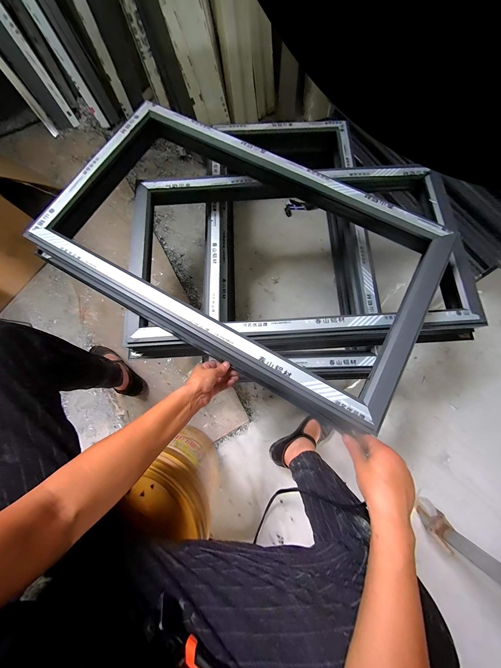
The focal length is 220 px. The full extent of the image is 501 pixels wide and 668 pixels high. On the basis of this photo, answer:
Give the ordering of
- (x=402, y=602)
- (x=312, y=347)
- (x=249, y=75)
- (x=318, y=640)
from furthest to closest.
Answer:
(x=249, y=75), (x=312, y=347), (x=318, y=640), (x=402, y=602)

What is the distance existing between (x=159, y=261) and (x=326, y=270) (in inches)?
27.09

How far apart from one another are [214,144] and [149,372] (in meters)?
0.74

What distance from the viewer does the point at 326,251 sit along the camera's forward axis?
0.93m

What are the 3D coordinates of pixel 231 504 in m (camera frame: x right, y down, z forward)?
(-0.062, 0.555, 0.731)

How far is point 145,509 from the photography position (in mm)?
412

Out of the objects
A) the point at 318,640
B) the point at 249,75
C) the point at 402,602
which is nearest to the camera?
the point at 402,602

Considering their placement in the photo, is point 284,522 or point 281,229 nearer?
point 284,522

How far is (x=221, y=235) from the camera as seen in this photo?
707mm

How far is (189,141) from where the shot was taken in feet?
2.55

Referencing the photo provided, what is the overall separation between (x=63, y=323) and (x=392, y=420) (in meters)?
1.29

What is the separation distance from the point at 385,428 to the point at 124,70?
170.9 centimetres

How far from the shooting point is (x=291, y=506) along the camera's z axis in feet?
2.40

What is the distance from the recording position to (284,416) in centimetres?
80.0

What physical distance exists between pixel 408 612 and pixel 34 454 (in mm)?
500

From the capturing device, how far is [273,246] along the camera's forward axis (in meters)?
0.95

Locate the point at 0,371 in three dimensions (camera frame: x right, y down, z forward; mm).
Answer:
(-376, 56, 338)

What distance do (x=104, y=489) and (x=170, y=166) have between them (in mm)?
1215

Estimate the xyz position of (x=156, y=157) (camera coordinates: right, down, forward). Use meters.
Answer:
(-0.430, -0.803, 1.023)

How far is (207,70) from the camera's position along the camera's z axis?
809mm

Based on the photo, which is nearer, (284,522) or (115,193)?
(284,522)

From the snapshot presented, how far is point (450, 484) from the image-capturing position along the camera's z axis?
2.291 ft

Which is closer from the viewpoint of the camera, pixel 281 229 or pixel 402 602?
pixel 402 602
